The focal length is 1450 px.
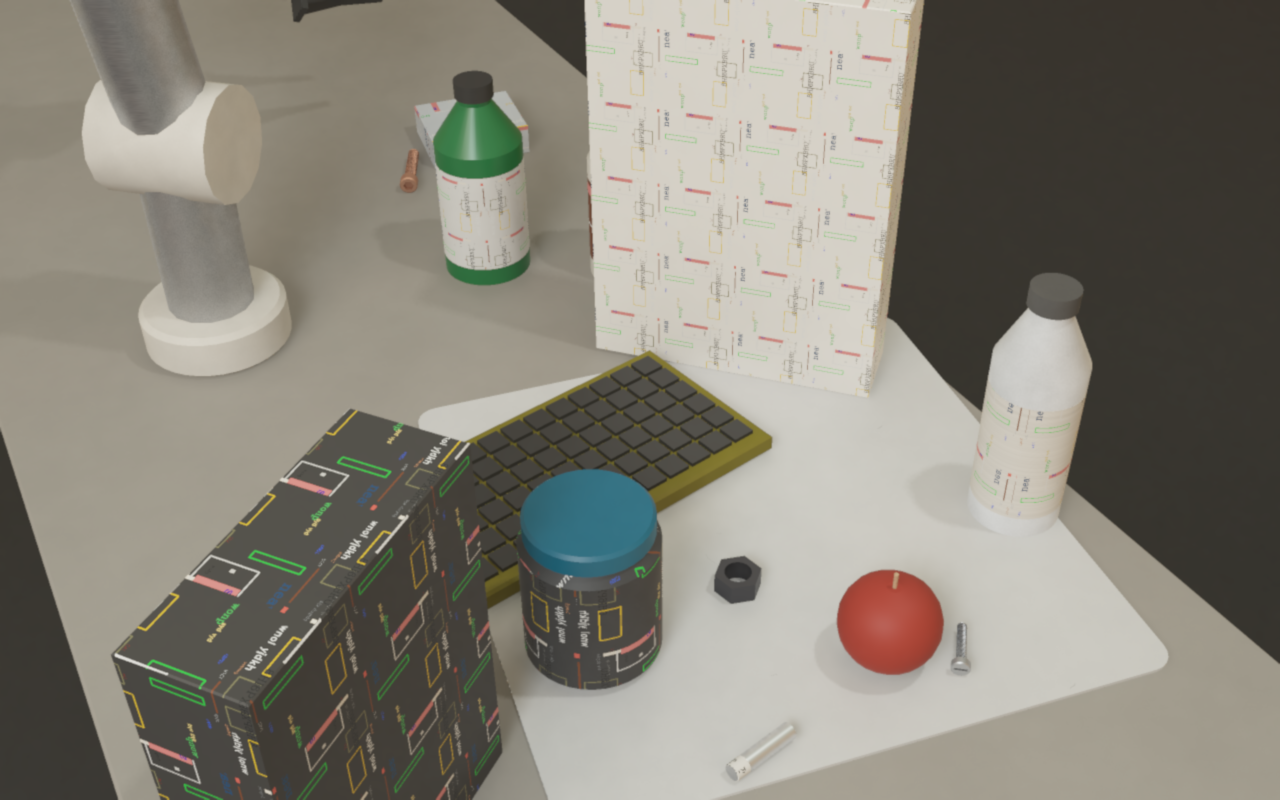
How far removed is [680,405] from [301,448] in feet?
0.860

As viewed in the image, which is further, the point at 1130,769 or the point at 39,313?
the point at 39,313

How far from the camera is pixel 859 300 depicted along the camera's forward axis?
0.987 meters

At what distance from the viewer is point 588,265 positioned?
3.866ft

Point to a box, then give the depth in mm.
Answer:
(329, 636), 582 mm

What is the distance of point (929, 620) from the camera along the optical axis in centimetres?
80.4

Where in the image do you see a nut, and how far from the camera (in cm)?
[737,571], 89.1 cm

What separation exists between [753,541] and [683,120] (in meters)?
0.276

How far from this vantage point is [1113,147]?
122.64 inches

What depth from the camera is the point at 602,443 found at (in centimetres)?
97.6

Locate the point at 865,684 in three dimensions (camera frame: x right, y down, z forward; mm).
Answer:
(128, 162, 827)

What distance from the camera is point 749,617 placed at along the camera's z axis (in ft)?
2.850

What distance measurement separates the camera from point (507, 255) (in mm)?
1146

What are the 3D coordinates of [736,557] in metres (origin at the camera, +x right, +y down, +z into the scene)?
(0.059, 0.096, 0.889)

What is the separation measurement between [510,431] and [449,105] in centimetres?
47.3

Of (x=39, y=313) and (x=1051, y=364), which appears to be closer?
(x=1051, y=364)

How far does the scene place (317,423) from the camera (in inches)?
40.20

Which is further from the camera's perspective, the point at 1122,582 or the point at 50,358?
the point at 50,358

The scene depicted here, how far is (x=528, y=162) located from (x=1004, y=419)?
1.931 feet
